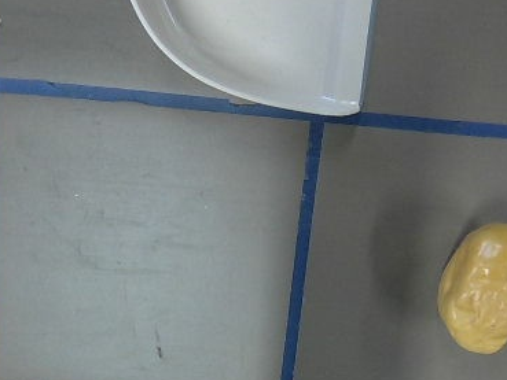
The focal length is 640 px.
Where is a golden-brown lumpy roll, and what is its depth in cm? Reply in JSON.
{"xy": [485, 287], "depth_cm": 44.1}
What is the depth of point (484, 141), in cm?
46.1
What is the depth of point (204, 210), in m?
0.471
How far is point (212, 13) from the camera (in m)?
0.447
